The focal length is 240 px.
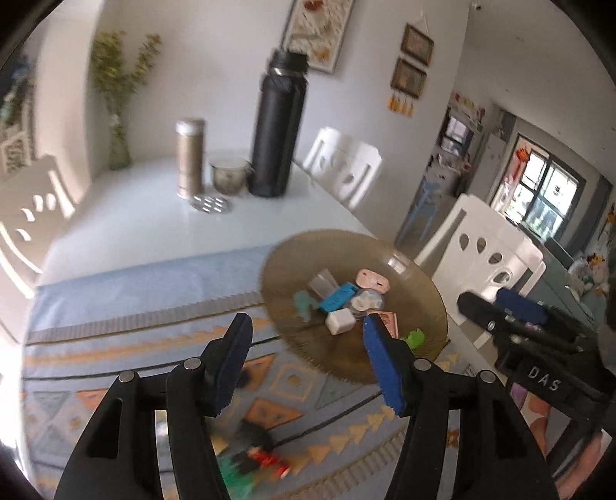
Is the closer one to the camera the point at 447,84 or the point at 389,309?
the point at 389,309

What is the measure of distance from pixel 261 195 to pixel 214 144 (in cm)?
43.8

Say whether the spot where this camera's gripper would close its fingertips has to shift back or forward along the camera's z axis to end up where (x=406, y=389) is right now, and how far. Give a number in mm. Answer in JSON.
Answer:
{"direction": "back", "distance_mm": 63}

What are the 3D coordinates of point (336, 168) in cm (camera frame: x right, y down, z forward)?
(11.4, -32.8, 82.9)

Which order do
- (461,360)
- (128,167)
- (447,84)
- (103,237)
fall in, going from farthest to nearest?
1. (447,84)
2. (128,167)
3. (103,237)
4. (461,360)

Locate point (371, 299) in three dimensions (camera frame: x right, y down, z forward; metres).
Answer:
(0.105, 0.067, 0.361)

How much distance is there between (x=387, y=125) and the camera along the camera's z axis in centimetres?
112.2

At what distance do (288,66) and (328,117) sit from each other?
630 mm

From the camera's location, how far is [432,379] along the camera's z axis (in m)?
0.067

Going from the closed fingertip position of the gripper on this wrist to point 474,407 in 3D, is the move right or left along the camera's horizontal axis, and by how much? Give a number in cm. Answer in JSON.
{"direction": "right", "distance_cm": 6.0}

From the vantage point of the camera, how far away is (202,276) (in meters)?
0.349

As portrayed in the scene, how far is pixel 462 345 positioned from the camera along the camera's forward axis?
333mm

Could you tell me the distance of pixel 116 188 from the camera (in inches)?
20.06

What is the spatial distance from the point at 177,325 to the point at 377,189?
1408 millimetres

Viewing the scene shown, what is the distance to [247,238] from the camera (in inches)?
17.76

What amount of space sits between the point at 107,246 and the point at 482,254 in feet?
3.107

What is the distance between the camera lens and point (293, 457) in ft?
0.591

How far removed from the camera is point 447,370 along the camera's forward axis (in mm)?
292

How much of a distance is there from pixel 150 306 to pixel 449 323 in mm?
503

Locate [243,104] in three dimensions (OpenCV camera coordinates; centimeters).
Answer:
(-23.9, -59.5, 76.1)

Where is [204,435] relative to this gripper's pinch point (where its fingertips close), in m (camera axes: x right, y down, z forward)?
(-0.028, 0.014, -0.084)

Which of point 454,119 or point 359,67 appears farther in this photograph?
point 454,119

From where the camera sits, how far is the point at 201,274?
1.158ft

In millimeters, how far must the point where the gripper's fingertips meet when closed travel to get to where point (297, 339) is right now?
159

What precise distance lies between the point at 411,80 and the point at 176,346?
151.9cm

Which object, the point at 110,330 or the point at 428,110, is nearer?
the point at 110,330

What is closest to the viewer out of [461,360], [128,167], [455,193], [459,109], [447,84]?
[461,360]
